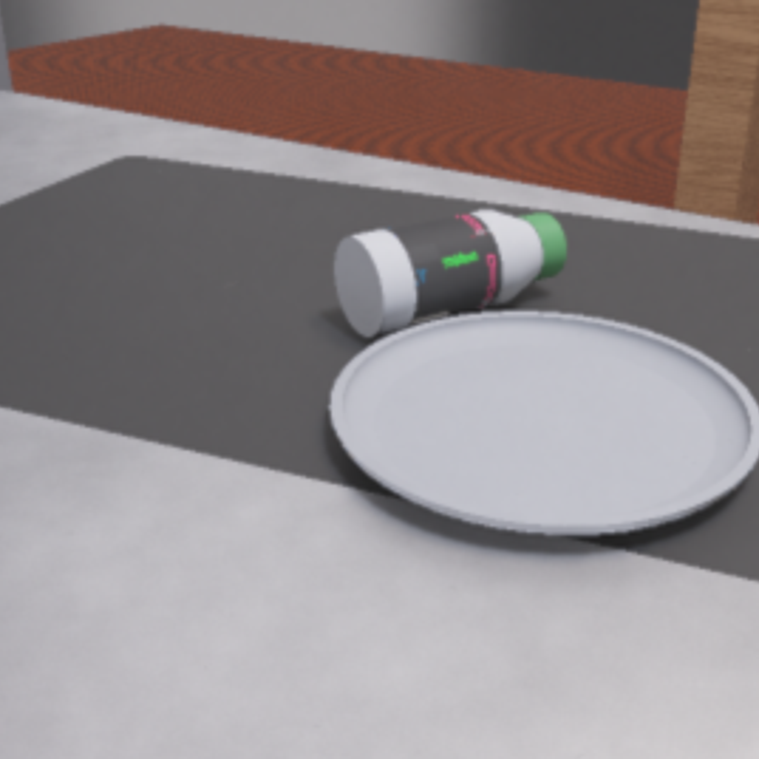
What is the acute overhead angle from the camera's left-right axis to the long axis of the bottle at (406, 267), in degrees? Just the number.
30

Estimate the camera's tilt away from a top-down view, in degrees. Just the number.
62

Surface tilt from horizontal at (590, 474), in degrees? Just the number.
0

